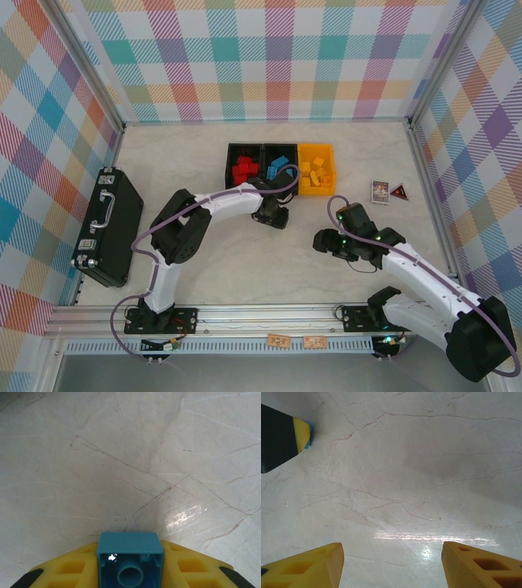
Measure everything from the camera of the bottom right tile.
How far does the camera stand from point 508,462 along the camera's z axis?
116mm

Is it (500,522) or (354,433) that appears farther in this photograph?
(354,433)

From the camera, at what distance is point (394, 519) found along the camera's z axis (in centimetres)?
16.5

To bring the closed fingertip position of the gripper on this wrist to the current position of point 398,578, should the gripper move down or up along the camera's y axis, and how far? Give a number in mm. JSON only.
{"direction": "down", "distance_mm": 62}

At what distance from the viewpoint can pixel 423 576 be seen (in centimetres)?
16.2

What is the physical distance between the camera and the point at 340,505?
0.640 feet

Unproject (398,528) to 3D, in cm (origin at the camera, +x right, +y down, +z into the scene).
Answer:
(0.9, 3.9, 16.5)

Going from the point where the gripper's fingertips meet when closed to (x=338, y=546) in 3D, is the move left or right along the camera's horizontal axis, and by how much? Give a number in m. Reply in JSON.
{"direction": "left", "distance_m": 0.029}

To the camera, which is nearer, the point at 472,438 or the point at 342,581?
the point at 472,438

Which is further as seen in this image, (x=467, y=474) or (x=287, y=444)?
(x=287, y=444)

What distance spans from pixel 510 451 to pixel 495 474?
0.02 meters

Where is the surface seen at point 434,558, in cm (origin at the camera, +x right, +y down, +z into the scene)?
(4.3, 6.5, 15.3)

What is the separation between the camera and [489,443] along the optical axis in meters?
0.12

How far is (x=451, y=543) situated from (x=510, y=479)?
0.07 metres

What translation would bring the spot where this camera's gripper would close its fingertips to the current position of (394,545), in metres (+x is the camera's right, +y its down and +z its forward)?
(0.003, 0.023, 0.078)

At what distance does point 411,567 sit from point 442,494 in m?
0.08

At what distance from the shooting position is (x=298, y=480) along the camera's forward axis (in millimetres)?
223

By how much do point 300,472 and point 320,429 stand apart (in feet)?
0.23

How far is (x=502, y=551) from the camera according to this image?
0.416 feet

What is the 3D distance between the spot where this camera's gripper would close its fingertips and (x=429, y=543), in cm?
7.2

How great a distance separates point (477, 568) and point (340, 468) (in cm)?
16.4

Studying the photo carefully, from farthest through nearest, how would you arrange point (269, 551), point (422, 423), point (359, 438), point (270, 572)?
point (269, 551) > point (359, 438) > point (422, 423) > point (270, 572)

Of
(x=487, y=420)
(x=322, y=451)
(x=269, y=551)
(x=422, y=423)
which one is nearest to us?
(x=487, y=420)

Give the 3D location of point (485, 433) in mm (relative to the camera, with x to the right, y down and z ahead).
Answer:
(72, -42, 119)

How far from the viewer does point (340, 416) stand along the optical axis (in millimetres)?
174

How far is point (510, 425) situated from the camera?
0.367 feet

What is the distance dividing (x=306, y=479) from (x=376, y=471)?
0.364 ft
